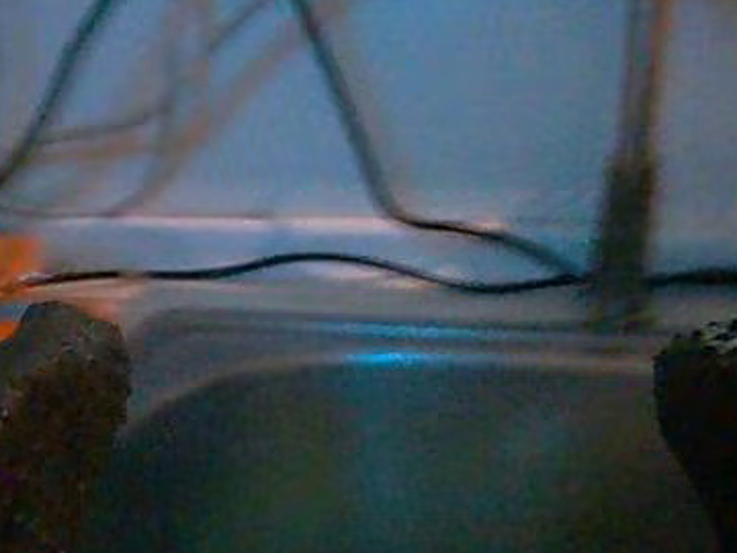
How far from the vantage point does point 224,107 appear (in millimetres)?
493

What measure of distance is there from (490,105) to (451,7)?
0.193ft

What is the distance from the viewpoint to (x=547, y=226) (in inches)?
19.43

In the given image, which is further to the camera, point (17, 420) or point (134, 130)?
point (134, 130)

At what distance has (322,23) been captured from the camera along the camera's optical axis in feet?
1.512

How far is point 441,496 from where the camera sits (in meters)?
0.455

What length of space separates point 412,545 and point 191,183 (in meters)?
0.260

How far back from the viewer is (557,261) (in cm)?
49.1

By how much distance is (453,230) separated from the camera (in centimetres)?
49.6

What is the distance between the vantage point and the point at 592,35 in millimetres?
445

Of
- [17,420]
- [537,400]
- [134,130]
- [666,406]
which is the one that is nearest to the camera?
[17,420]

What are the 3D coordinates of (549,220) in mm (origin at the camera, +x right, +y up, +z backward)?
(108, 34, -495)

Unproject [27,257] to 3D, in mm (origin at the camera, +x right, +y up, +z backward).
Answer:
(-169, 10, -399)

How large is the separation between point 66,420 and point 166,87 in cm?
43.8

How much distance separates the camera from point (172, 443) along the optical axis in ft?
1.289

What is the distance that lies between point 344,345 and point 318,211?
0.357ft

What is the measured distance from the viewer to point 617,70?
45.0 cm

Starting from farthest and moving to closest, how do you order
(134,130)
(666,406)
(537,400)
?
(134,130) → (537,400) → (666,406)

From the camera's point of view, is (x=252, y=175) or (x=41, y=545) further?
(x=252, y=175)

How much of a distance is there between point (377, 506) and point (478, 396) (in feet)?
0.283

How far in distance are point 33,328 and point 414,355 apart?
0.357 m

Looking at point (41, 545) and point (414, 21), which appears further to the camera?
point (414, 21)

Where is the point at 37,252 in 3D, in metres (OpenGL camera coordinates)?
(-0.163, 0.012, -0.399)
